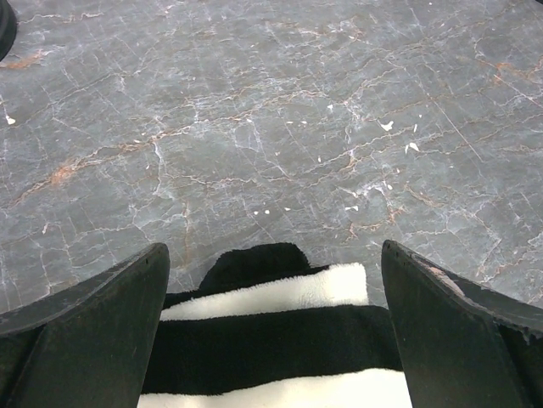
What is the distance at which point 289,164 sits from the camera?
0.257m

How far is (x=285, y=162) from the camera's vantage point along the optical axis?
257 millimetres

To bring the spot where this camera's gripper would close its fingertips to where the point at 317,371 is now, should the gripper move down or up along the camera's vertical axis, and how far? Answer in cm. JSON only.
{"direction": "down", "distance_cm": 6.1}

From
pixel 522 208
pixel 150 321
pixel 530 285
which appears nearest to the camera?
pixel 150 321

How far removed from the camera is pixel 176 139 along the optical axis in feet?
0.838

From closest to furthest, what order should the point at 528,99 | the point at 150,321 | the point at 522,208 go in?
the point at 150,321
the point at 522,208
the point at 528,99

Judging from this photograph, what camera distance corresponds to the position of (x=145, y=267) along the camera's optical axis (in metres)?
0.123

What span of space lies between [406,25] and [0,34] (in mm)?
322

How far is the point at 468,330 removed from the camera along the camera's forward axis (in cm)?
8.0

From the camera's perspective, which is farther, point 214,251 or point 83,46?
point 83,46

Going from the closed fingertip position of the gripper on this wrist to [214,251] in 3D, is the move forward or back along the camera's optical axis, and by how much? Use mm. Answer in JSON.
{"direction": "forward", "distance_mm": 79}

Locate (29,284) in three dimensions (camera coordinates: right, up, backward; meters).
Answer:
(-0.138, -0.046, -0.210)

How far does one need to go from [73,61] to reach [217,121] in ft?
0.385

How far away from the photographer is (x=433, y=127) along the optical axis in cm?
28.2

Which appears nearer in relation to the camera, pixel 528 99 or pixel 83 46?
pixel 83 46

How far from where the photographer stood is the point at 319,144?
0.870ft

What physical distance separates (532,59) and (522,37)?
2.7cm

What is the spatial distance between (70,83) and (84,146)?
0.055 meters

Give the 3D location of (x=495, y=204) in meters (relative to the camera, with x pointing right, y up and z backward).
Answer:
(0.163, 0.000, -0.261)

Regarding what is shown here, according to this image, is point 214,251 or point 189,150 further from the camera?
point 189,150

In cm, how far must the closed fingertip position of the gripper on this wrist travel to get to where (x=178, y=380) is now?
7.4

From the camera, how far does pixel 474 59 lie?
31.6 centimetres

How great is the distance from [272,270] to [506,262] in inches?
6.59

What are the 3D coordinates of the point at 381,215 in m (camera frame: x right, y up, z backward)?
(0.075, -0.008, -0.248)

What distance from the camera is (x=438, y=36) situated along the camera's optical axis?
12.68 inches

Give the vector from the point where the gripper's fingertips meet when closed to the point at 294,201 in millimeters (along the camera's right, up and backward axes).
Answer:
(15, 20, -97)

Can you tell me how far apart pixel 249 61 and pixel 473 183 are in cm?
19.4
